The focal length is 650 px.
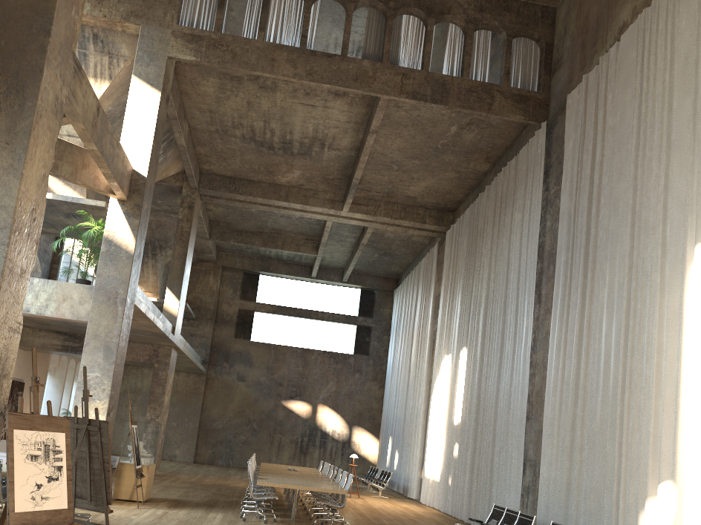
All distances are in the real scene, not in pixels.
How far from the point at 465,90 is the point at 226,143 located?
7.25 meters

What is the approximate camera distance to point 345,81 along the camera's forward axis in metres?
14.0

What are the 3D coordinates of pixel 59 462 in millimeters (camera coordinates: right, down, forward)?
(-2546, 1740, 5549)

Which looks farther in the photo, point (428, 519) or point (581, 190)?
point (428, 519)

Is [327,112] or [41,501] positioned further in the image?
[327,112]

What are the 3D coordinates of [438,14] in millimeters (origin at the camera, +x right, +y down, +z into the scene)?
(1887, -5258, 14726)

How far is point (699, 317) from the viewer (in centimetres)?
766

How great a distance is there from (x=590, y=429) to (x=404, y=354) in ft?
51.1

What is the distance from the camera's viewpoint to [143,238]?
13.2 metres

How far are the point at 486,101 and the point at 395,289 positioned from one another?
16.5 m

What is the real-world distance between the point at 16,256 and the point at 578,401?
27.5ft

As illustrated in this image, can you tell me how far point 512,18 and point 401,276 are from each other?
52.1 ft

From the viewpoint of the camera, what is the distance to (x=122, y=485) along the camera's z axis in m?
12.3

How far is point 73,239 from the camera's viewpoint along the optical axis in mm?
22827

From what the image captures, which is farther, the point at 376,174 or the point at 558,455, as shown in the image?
the point at 376,174

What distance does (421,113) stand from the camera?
15.8 meters

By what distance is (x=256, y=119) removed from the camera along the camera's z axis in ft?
55.9

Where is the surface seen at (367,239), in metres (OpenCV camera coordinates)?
(0.63, -0.78, 23.57)

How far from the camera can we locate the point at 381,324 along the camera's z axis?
3000 centimetres

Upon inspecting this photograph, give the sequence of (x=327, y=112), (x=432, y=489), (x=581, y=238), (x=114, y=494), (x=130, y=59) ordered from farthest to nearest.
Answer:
(x=432, y=489) > (x=327, y=112) > (x=130, y=59) > (x=114, y=494) > (x=581, y=238)

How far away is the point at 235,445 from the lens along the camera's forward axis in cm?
2778

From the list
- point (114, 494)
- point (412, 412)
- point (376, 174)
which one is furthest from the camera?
point (412, 412)

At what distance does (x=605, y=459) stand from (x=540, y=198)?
6075 mm
